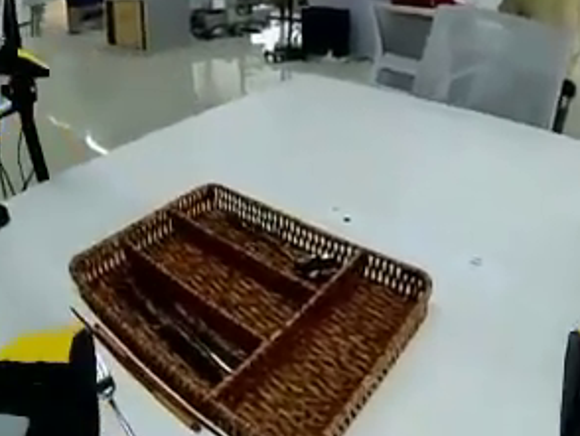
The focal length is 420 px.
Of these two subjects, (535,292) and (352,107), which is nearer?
(535,292)

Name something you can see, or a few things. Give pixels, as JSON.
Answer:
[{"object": "basket", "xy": [352, 381]}]

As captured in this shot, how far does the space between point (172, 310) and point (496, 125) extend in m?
0.865

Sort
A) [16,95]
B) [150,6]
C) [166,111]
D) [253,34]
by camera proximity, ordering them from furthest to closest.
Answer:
1. [253,34]
2. [150,6]
3. [166,111]
4. [16,95]

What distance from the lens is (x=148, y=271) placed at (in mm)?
488

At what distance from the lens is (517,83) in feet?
3.204

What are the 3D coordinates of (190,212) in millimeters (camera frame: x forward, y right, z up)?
(597, -145, 6)

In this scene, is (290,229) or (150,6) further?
(150,6)

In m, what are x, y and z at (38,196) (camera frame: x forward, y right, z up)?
(0.669, -0.465, 0.022)

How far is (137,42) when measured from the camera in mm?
4842

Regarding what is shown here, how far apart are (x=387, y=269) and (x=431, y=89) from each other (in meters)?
0.887

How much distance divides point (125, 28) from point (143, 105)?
7.235 feet

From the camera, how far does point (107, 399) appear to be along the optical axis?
1.220 ft

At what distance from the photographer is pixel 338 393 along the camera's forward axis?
0.379 meters

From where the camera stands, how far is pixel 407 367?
0.408 meters

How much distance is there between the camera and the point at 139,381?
391 millimetres

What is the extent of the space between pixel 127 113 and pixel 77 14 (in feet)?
12.801

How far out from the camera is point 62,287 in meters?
0.496
